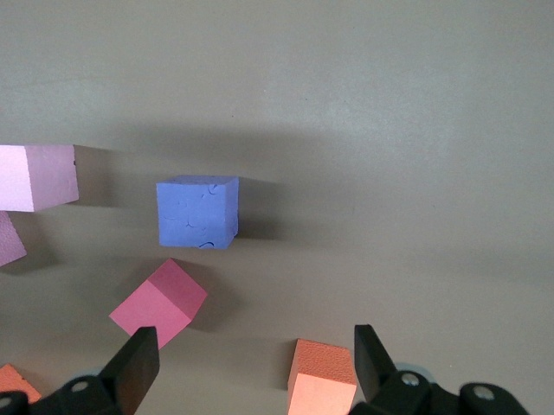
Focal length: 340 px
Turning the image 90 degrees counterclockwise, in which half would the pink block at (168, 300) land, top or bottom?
bottom
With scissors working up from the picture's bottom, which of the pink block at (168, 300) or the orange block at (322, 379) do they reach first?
the orange block
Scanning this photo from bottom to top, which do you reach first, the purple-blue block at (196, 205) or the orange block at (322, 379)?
the orange block
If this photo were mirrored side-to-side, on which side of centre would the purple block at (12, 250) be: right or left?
right
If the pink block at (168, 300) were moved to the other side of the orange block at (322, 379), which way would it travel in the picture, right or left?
right
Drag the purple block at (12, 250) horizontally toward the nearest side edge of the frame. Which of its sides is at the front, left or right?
left
